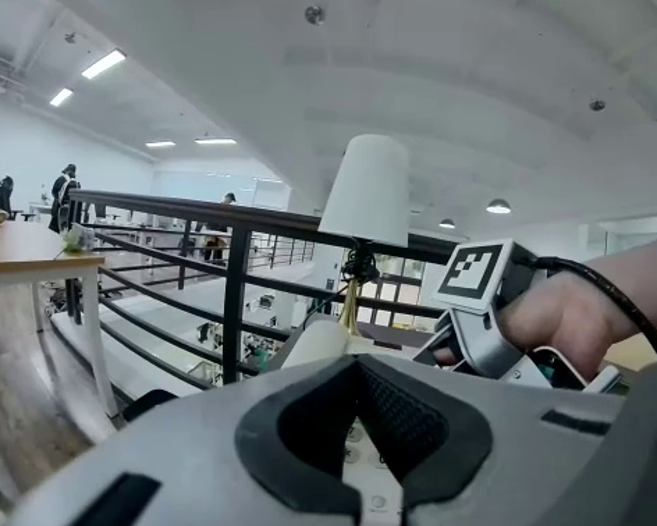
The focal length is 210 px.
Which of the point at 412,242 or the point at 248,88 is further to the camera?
the point at 248,88

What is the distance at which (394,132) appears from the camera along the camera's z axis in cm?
400.2

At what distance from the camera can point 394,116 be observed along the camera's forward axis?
11.419ft

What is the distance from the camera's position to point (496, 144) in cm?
319.4

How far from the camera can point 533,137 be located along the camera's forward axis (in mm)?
2513

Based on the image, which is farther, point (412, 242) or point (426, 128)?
point (426, 128)

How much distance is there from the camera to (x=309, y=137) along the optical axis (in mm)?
4855

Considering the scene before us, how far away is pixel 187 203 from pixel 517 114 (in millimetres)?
4613

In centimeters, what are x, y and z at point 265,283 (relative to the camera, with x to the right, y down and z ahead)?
(-23.2, 7.4, 76.4)

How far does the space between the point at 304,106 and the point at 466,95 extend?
3.076m

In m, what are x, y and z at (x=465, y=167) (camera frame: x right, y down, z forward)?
(3.480, -2.459, 4.433)

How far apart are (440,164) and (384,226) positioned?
5760mm

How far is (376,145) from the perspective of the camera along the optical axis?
0.315 metres

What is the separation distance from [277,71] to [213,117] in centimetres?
151.5

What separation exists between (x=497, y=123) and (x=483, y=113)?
0.376m

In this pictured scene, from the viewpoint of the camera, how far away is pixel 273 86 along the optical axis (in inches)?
111.15

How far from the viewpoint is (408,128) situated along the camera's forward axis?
12.285 feet

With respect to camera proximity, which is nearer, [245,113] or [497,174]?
[245,113]

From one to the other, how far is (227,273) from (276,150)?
389.5cm

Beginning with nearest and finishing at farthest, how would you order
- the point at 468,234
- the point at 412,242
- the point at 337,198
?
the point at 337,198 < the point at 412,242 < the point at 468,234

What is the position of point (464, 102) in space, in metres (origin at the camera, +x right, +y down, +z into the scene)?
(2.222, -2.721, 2.554)

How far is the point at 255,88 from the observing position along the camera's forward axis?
8.176ft

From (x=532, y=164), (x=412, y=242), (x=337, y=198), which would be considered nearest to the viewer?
(x=337, y=198)
